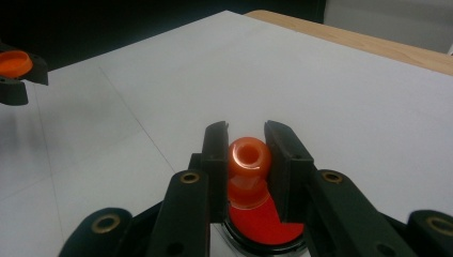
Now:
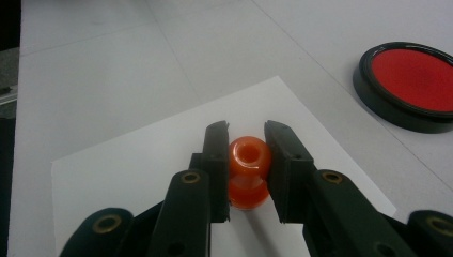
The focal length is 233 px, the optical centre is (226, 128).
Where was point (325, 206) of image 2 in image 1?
on the gripper
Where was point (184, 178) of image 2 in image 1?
on the gripper
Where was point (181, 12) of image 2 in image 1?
[76, 158]
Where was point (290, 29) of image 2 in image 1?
[172, 157]
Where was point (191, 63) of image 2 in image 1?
[71, 221]
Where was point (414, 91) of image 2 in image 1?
[261, 220]
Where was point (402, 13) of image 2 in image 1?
[273, 117]
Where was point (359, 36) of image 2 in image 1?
hidden
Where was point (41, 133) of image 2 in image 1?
out of view
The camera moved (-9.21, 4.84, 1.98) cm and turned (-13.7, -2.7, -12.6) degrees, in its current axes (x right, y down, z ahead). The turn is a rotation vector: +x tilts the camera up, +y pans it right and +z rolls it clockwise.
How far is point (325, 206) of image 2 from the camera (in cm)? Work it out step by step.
Same point in image 1: it moves with the camera, so can't triangulate
Depth ≈ 5.8 cm
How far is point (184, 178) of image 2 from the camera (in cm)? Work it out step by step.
Same point in image 1: it moves with the camera, so can't triangulate
Depth ≈ 6.7 cm
